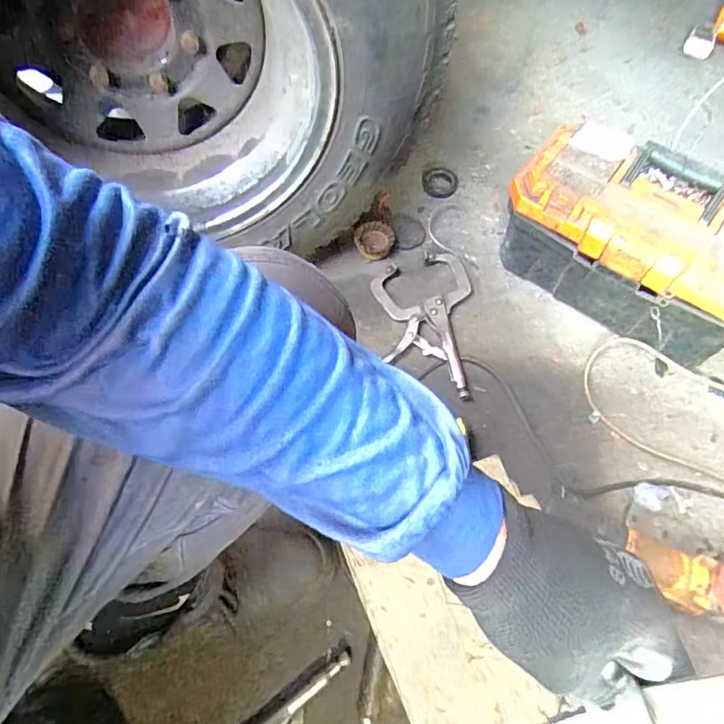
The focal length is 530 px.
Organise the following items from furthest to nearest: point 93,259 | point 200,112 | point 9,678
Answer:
point 200,112 → point 9,678 → point 93,259

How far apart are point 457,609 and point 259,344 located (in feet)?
0.91

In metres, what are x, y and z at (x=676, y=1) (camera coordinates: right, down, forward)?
(0.803, -0.918, 1.278)

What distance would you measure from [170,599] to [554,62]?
132.7 cm

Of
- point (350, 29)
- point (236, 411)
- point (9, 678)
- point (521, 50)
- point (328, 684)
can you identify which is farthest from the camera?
point (521, 50)

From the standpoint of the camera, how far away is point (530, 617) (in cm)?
28.1

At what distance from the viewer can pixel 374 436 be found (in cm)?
26.8

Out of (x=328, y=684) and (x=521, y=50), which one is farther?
(x=521, y=50)

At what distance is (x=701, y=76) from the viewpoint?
124.3 centimetres

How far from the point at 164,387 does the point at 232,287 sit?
0.182 feet

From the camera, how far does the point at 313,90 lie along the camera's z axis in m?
0.62

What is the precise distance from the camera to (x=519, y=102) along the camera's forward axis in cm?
113.7

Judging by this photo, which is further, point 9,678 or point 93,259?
point 9,678

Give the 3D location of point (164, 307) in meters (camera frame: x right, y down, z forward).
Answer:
(-0.087, -0.024, 0.234)

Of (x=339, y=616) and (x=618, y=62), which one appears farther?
(x=618, y=62)

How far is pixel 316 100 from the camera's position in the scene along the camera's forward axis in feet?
2.06

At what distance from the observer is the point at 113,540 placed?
13.87 inches

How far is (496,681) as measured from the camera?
38.3 centimetres

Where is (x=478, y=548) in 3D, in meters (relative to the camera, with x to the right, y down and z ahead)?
(0.061, 0.097, 0.276)

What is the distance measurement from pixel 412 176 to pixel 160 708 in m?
0.97

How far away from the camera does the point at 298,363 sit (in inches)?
10.04

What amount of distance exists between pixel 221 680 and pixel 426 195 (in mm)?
827

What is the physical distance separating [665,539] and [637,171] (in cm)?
51.3
